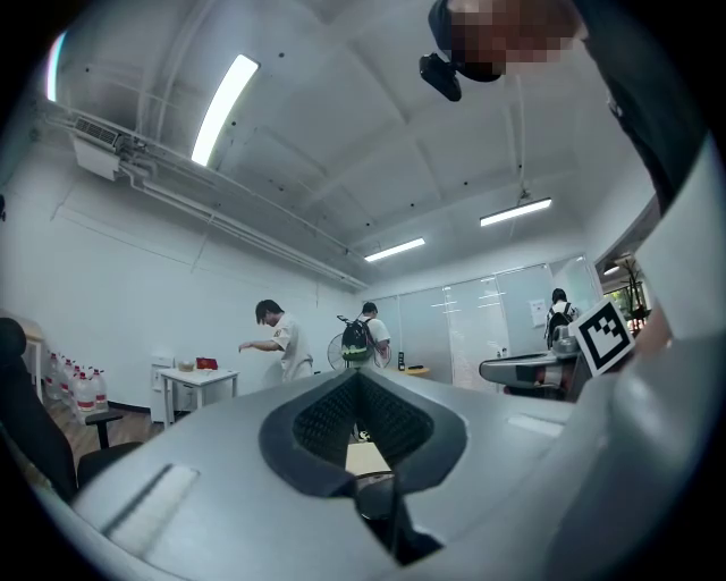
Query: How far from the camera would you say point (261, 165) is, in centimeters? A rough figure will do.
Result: 220 cm
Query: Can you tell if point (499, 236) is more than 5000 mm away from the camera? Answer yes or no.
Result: no
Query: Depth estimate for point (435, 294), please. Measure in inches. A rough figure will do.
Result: 145 in
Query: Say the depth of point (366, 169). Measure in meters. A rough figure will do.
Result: 2.50 m
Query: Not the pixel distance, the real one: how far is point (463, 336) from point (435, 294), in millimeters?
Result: 1101 mm
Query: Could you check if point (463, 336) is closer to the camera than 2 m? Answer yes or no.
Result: no
